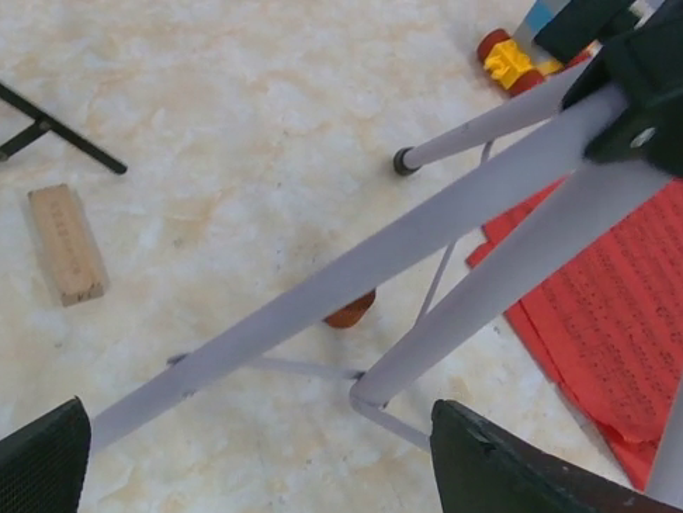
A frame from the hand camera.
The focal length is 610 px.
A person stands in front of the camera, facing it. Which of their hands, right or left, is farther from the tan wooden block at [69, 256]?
left
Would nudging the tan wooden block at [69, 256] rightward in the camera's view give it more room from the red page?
no
